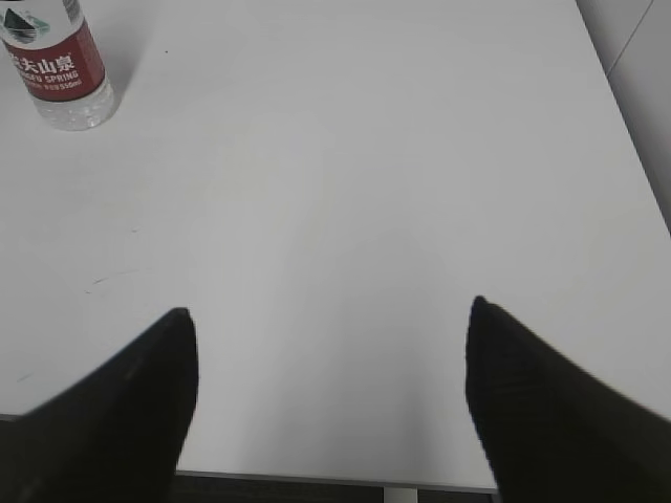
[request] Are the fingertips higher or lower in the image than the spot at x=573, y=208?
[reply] The fingertips are lower in the image.
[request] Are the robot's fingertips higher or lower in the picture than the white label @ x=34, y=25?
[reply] In the picture, the robot's fingertips appear lower than the white label @ x=34, y=25.
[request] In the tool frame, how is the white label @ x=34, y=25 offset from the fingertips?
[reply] Shift 7.4in left, 2.2in up and 10.5in forward.
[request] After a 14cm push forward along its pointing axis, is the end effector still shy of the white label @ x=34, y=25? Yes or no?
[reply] Yes.
